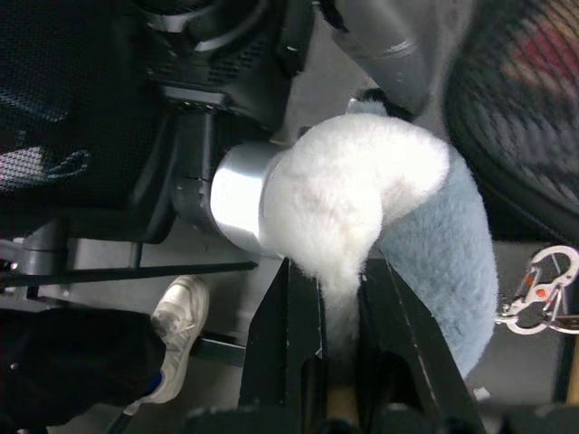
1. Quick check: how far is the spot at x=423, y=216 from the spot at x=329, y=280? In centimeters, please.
4.0 cm
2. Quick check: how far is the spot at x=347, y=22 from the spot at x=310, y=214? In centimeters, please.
31.1 cm
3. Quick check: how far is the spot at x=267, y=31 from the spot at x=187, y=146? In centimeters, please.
9.0 cm
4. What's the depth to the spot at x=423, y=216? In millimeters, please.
99 mm
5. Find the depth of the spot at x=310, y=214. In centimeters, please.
7.7 cm
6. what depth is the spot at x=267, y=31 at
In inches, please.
8.3 in
